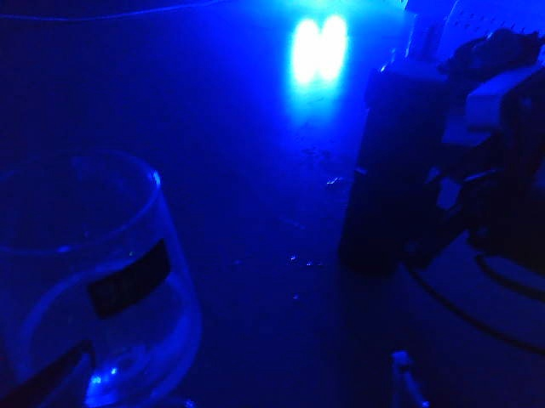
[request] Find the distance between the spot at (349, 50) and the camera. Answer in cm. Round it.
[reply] Roughly 99 centimeters.
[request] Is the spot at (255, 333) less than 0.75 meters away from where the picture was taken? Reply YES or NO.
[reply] YES
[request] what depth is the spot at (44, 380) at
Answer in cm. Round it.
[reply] It's about 8 centimeters away.
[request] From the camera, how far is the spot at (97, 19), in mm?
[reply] Roughly 1133 millimeters from the viewpoint.
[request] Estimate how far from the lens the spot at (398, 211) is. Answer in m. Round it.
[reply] Looks like 0.33 meters.
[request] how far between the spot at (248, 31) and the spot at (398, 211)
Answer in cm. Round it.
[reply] About 94 centimeters.
